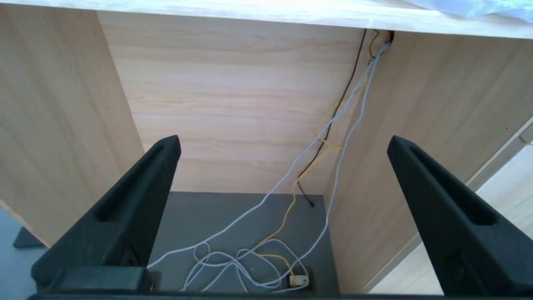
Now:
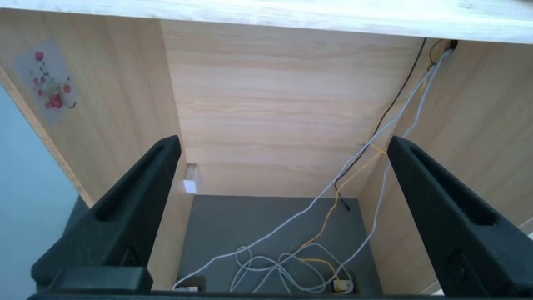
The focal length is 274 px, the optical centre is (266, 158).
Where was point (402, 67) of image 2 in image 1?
[346, 62]
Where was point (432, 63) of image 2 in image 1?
[372, 57]
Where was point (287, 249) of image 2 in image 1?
[246, 245]
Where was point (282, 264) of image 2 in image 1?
[239, 260]
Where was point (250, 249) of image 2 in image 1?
[209, 245]
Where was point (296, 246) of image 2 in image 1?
[256, 242]
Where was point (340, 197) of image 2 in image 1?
[302, 194]
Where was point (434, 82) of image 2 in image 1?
[376, 76]
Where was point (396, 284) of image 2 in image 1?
[349, 280]
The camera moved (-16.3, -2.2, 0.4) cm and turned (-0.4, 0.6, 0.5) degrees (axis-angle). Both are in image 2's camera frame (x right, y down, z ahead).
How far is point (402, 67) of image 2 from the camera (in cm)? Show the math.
Same point in image 1: (346, 62)
Lens distortion: small
Corrected for the turn = (346, 62) rotated by (0.4, -0.6, -0.5) degrees = (342, 59)
Parallax in x = 342 - 402 = -60 px
Pixels from centre = 342 - 266 = 76 px
Depth = (focal length × move right - pixels from centre × move ahead) / parallax = (274 × (-16.3) - 76 × 0.4) / (-60) = (-4466.2 - 30.4) / (-60) = -4496.6 / (-60) = 74.9 cm
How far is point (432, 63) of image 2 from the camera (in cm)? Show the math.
Same point in image 1: (372, 57)
Lens distortion: small
Corrected for the turn = (372, 57) rotated by (0.4, -0.6, -0.5) degrees = (368, 54)
Parallax in x = 368 - 432 = -64 px
Pixels from centre = 368 - 266 = 102 px
Depth = (focal length × move right - pixels from centre × move ahead) / parallax = (274 × (-16.3) - 102 × 0.4) / (-64) = (-4466.2 - 40.8) / (-64) = -4507 / (-64) = 70.4 cm
